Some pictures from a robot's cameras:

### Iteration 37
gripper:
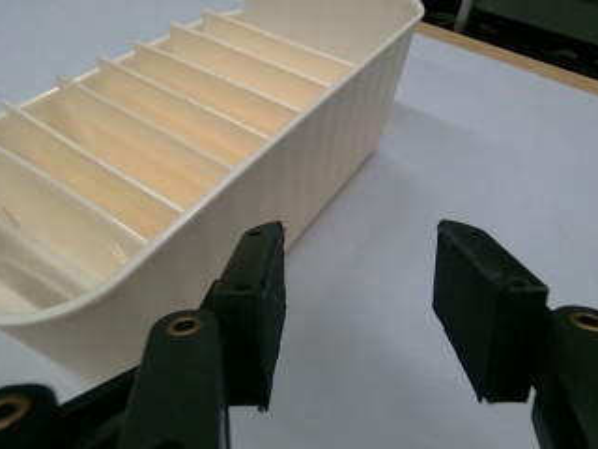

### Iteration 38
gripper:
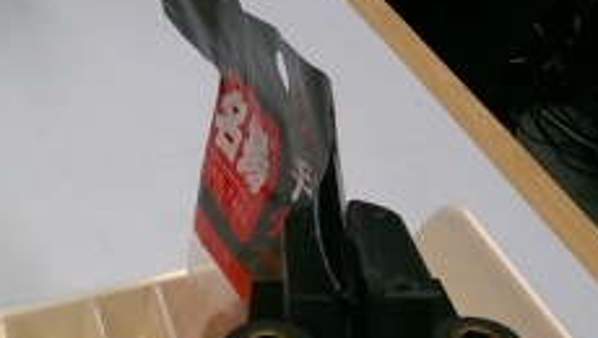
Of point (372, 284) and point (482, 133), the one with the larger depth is point (482, 133).
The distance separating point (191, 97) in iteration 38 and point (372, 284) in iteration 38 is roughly 0.306 meters.
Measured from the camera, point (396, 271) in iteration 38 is 0.082 meters away.
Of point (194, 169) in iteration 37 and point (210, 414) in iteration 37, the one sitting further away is point (194, 169) in iteration 37.
